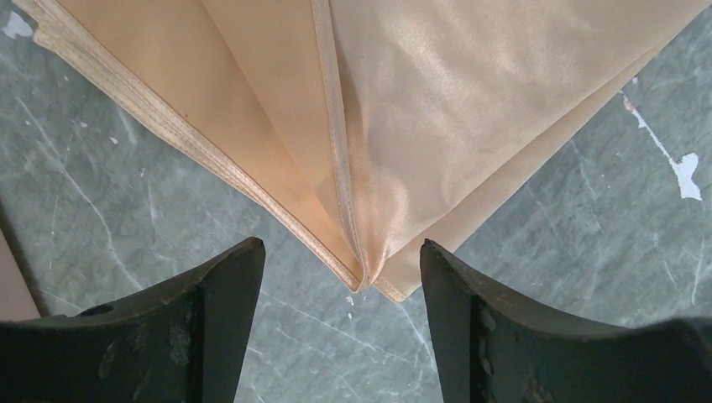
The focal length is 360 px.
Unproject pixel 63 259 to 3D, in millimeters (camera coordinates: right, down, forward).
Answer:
(-177, 34, 217)

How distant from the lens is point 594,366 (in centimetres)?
4.7

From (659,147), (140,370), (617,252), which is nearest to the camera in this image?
(140,370)

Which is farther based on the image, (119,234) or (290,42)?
(119,234)

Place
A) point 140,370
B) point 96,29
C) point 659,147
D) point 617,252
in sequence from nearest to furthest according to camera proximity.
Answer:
point 140,370, point 96,29, point 659,147, point 617,252

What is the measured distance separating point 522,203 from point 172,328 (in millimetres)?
195

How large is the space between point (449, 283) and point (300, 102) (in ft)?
0.403

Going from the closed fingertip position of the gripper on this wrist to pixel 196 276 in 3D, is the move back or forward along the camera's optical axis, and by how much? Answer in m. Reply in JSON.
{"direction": "back", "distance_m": 0.049}

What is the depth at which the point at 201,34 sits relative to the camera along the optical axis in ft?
0.562

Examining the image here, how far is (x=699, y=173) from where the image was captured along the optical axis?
0.683ft

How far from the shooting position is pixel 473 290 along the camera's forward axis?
0.091 metres

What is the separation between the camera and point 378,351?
0.254m

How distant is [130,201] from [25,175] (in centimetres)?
5.5

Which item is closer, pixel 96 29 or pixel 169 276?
pixel 96 29

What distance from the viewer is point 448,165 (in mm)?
197

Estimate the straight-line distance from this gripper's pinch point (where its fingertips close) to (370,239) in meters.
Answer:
0.062

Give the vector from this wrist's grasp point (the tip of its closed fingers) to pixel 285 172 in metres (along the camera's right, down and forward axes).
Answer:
(-0.032, -0.034, 0.047)

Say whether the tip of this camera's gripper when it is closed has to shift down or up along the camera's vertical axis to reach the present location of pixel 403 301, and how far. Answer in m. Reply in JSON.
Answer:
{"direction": "down", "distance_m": 0.047}

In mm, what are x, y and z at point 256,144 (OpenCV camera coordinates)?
(-52, -31, 191)

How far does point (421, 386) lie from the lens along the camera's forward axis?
0.883 ft

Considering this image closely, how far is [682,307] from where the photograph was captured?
0.247 meters

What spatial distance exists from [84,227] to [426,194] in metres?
0.199

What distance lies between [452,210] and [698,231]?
0.523ft

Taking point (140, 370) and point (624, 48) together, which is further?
point (624, 48)

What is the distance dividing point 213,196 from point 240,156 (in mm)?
31

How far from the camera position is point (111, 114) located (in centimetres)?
18.5

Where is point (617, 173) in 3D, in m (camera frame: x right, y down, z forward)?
(0.151, -0.018, 0.207)
